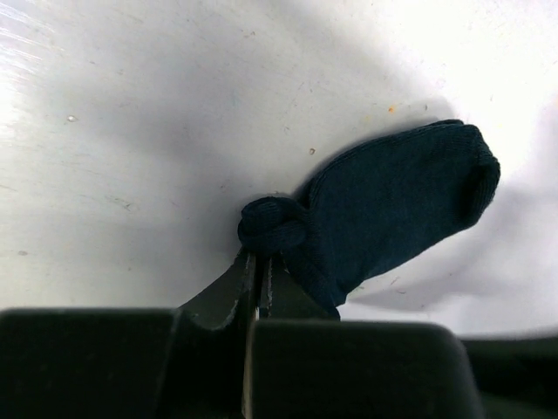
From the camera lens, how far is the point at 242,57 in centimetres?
11.5

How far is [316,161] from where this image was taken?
0.150 m

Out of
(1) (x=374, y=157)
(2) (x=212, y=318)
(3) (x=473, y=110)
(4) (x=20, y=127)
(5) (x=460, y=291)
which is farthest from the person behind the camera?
(5) (x=460, y=291)

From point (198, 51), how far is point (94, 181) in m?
0.054

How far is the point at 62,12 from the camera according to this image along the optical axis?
0.089 metres

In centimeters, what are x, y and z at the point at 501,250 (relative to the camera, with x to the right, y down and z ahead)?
(18.6, 3.2, 28.0)

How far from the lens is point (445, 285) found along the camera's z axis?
0.262 meters

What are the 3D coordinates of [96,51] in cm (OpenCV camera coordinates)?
(-5.2, -4.6, 9.6)

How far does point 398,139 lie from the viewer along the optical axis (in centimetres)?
15.9

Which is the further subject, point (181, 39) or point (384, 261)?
point (384, 261)

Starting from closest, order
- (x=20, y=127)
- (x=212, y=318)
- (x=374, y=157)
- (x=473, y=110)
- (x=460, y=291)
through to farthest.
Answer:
1. (x=212, y=318)
2. (x=20, y=127)
3. (x=374, y=157)
4. (x=473, y=110)
5. (x=460, y=291)

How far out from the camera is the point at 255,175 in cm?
13.9

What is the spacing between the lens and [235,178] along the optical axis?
136 millimetres

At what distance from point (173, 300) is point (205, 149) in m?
0.070

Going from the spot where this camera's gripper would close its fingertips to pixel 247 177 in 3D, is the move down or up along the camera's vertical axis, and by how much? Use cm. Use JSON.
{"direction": "up", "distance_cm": 3.1}

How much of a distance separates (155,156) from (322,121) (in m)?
0.068

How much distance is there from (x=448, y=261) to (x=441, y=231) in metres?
0.063

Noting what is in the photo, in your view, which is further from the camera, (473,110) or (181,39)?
(473,110)

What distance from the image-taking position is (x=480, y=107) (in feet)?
0.601

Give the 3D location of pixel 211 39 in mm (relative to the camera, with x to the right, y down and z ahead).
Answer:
(-21, -55, 108)

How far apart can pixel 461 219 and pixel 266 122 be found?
0.134m

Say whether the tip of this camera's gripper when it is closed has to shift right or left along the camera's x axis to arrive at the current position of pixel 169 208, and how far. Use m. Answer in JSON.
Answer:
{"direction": "left", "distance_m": 0.035}

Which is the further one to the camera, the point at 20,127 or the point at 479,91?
the point at 479,91

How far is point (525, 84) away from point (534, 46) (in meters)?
0.020

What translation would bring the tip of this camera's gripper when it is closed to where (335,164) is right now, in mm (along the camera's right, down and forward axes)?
(31, -39, 3)

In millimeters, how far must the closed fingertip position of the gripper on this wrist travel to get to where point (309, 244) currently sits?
22

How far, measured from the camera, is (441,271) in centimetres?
24.9
